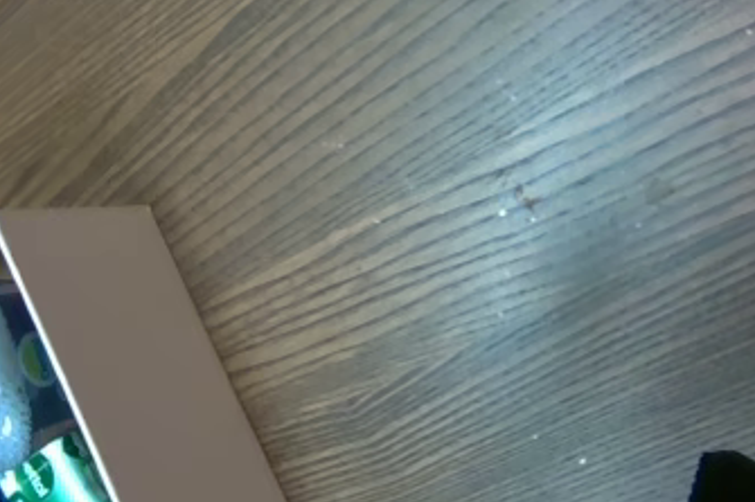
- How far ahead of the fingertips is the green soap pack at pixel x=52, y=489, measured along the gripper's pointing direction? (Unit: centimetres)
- Approximately 22.2 cm
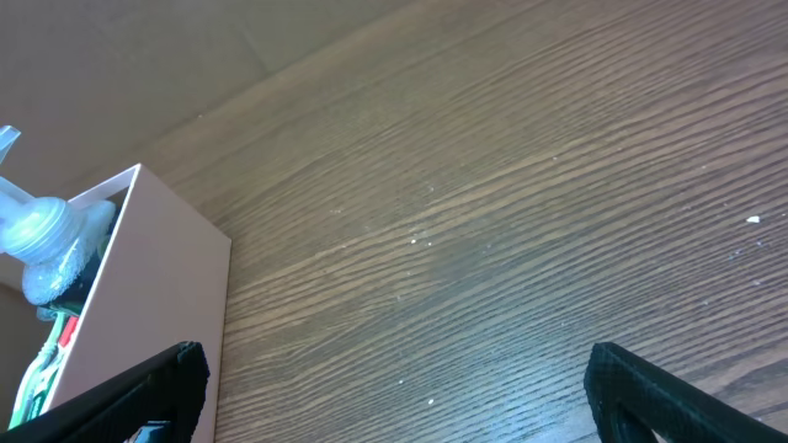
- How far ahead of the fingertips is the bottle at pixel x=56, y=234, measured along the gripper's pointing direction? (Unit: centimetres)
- Approximately 14.7 cm
